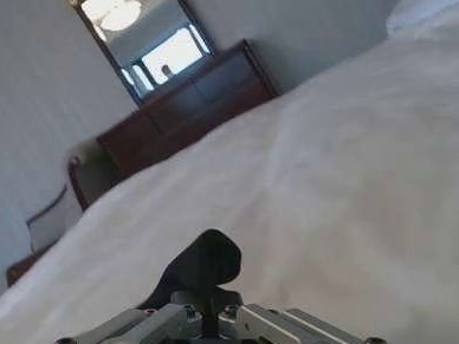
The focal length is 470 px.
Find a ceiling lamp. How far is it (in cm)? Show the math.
Location: (124, 14)
Edge pixels: (109, 30), (138, 1)
Size in the image = √((138 − 109)² + (30 − 1)²) = 41 px
Actual size ≈ 28.2 cm
Distance from the camera = focal length × actual size ÷ size in the image = 470 × 28.2 ÷ 41 = 323.3 cm
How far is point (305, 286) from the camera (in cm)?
28.0
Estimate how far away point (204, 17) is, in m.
3.17
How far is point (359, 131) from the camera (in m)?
0.46
